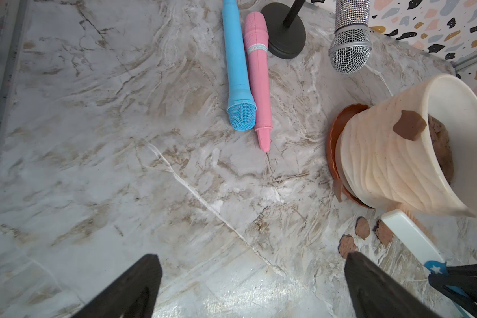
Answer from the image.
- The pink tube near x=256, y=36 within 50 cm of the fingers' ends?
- Yep.
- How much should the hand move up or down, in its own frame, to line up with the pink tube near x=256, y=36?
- Up: 11.2 cm.
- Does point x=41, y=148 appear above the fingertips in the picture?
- Yep.
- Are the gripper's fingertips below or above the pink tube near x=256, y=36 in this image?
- Below.
